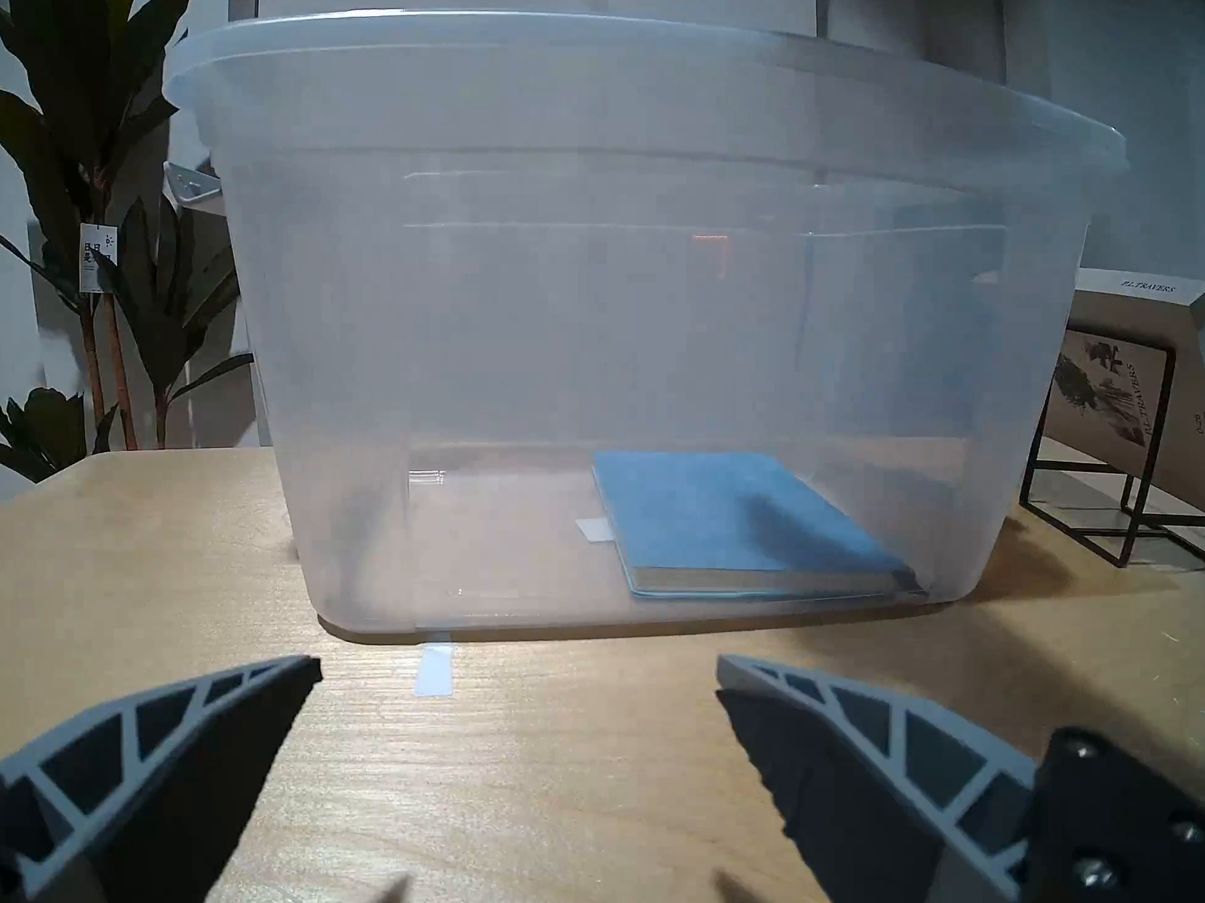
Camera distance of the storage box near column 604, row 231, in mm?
The camera is 199 mm from the storage box near column 604, row 231.
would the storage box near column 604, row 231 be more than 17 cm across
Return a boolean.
true
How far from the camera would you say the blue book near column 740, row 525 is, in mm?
It's 251 mm away.
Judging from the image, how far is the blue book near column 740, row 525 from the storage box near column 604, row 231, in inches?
~5.2 in
